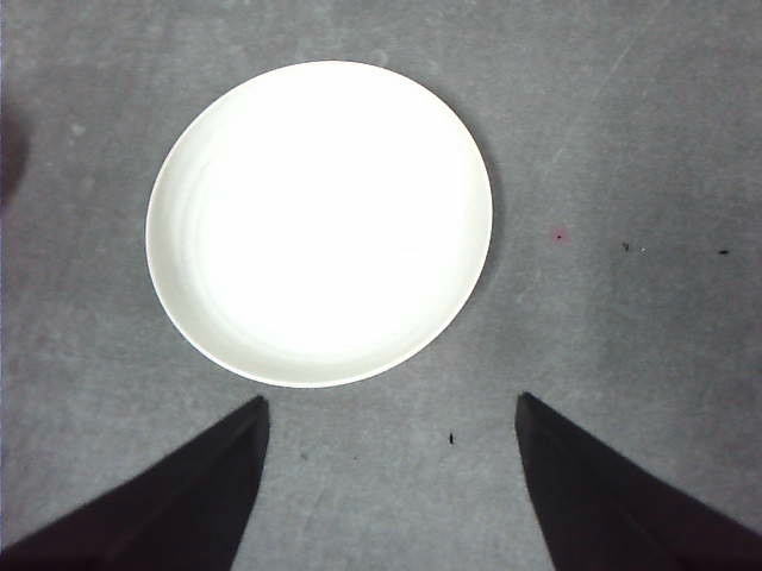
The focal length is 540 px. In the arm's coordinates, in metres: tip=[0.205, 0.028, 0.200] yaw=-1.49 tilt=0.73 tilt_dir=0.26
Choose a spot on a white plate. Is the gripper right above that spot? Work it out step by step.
White plate: at (318, 225)
Where the gripper would land: (441, 451)
Offset right in the picture ~ -0.070 m
Offset up in the picture ~ 0.133 m
Picture right, in the arm's axes = (cos(yaw), sin(yaw)) = (cos(-1.49), sin(-1.49)) = (0.081, -0.997)
Picture up, in the arm's axes = (-sin(yaw), cos(yaw)) = (0.997, 0.081)
Move = offset right * picture right + offset up * picture up = -0.070 * (0.081, -0.997) + 0.133 * (0.997, 0.081) = (0.127, 0.081) m
Target = tip + move = (0.205, 0.028) + (0.127, 0.081) = (0.332, 0.109) m
Length of the move = sqrt(0.127**2 + 0.081**2) = 0.151 m
Lined up (within 0.02 m)? 0.151 >= 0.02, so no
